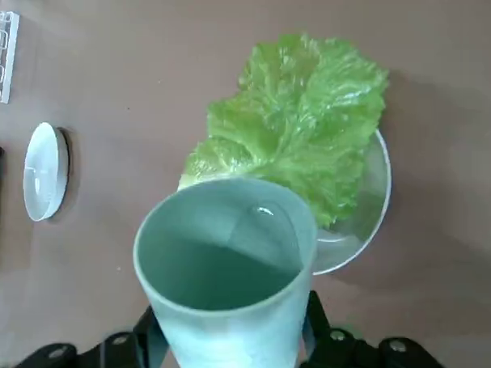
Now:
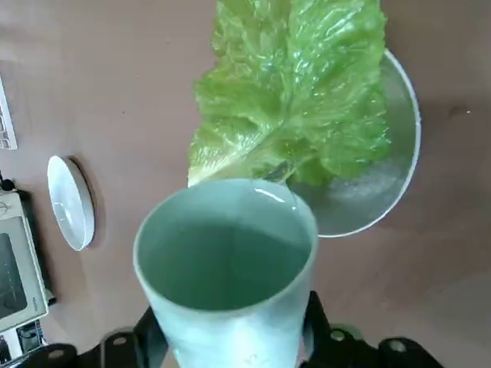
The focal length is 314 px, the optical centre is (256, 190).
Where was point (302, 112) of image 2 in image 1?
[293, 156]
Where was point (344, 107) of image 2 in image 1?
[328, 163]
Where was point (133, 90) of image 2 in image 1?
[146, 88]
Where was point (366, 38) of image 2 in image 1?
[365, 115]
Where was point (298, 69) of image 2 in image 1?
[302, 120]
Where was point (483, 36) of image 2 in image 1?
[453, 143]
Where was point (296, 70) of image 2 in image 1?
[300, 121]
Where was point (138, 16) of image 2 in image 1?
[174, 27]
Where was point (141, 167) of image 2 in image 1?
[130, 159]
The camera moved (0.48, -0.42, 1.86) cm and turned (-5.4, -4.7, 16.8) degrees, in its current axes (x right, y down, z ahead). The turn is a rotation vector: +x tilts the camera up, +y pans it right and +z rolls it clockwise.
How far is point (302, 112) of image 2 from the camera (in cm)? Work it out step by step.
Match in image 1: (293, 156)
Lens distortion: small
Corrected for the turn = (293, 156) rotated by (5.4, 4.7, -16.8) degrees = (304, 112)
Parallax in x = 304 - 302 = 2 px, too small to triangulate
Estimated depth ~ 17.7 cm
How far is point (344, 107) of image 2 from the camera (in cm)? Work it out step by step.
Match in image 1: (328, 163)
Lens distortion: small
Corrected for the turn = (328, 163) rotated by (5.4, 4.7, -16.8) degrees = (341, 108)
Parallax in x = 341 - 344 = -3 px, too small to triangulate
Estimated depth ~ 15.8 cm
